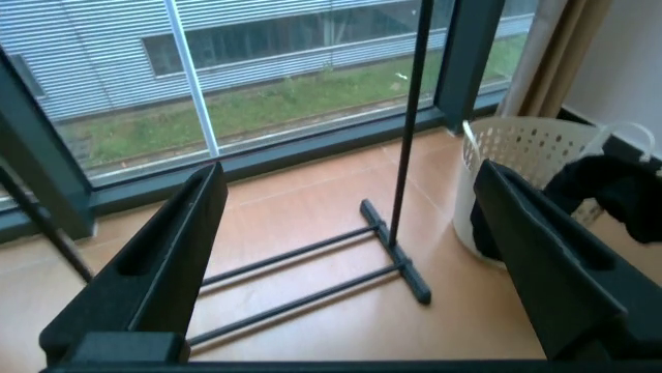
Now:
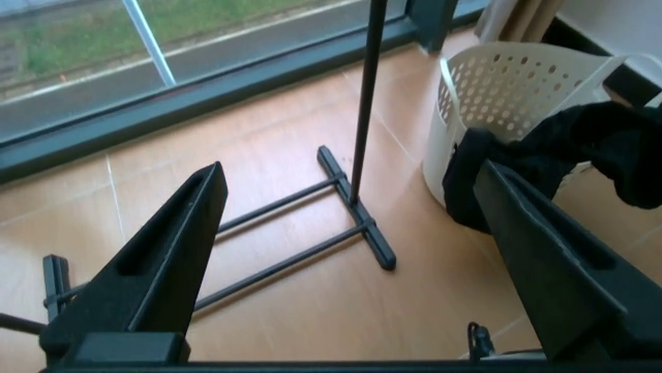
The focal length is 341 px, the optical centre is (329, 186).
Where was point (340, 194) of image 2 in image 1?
[380, 239]
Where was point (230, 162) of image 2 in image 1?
[284, 210]
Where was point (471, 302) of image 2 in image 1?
[505, 337]
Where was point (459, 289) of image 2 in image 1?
[493, 326]
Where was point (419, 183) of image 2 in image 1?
[452, 236]
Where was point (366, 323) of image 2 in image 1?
[405, 349]
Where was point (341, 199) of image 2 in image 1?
[381, 243]
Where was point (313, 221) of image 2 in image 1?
[356, 259]
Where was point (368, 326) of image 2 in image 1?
[407, 352]
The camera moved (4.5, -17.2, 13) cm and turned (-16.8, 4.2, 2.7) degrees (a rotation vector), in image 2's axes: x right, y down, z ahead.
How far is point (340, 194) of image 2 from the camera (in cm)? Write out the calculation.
In image 1: (380, 239)
Lens distortion: small
With the camera's turn undone = (380, 239) rotated by (16.8, -4.2, -2.7) degrees = (355, 136)
Disparity in y = 136 - 194 = -58 px
Pixels from centre = 136 - 186 = -50 px
Depth = (focal length × move down - pixels from centre × move ahead) / disparity = (341 × (-17.2) - (-50) × 13) / (-58) = (-5865.2 - (-650)) / (-58) = -5215.2 / (-58) = 89.9 cm
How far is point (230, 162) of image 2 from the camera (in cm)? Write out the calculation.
In image 1: (284, 210)
Lens distortion: small
With the camera's turn undone = (284, 210) rotated by (16.8, -4.2, -2.7) degrees = (256, 111)
Disparity in y = 111 - 162 = -51 px
Pixels from centre = 111 - 186 = -75 px
Depth = (focal length × move down - pixels from centre × move ahead) / disparity = (341 × (-17.2) - (-75) × 13) / (-51) = (-5865.2 - (-975)) / (-51) = -4890.2 / (-51) = 95.9 cm
